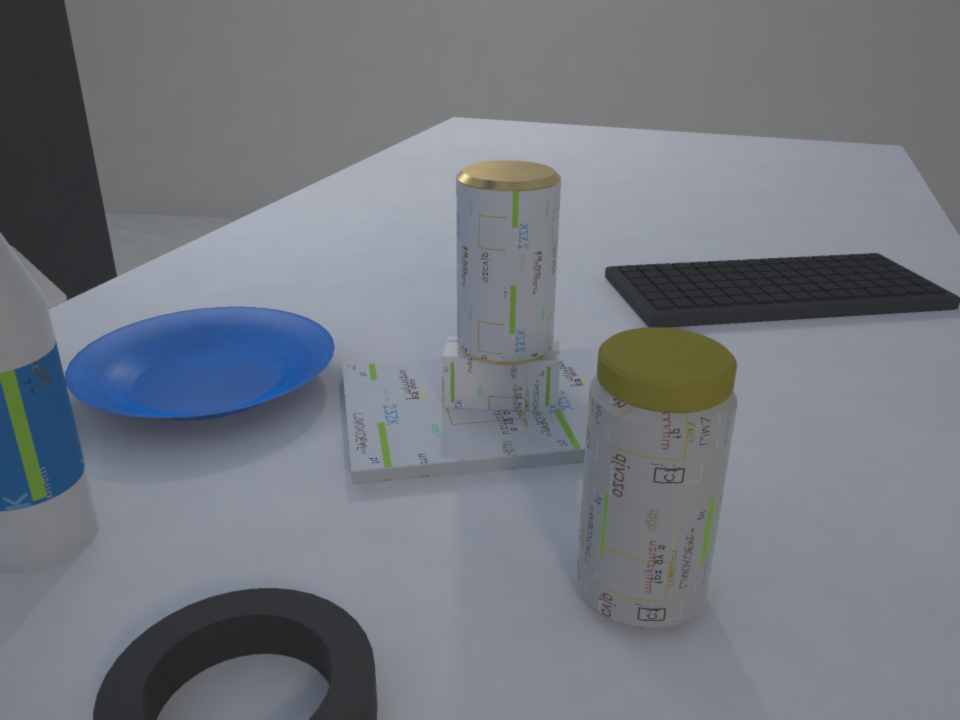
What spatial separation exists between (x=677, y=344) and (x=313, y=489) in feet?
0.810

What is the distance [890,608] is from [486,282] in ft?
0.940

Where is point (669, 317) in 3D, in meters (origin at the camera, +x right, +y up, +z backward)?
(0.166, 0.037, -0.732)

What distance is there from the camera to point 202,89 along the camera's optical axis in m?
3.282

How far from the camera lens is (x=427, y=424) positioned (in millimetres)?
561

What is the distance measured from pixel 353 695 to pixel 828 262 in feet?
2.271

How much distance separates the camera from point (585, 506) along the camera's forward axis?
1.312 ft

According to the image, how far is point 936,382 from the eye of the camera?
64.6cm

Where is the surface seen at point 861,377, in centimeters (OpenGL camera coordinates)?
(29.8, -1.4, -65.3)

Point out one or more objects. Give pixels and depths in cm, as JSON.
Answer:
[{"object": "box", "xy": [500, 382], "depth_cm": 56.8}, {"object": "keyboard", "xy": [774, 290], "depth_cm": 77.5}]

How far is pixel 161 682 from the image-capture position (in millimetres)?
358

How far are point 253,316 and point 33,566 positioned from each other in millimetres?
305

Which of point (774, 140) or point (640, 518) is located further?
point (774, 140)

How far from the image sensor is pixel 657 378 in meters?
0.349

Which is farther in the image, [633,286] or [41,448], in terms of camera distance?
[633,286]

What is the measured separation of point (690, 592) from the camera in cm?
39.5

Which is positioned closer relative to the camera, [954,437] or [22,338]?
[22,338]

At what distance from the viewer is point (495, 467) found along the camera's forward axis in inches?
20.86
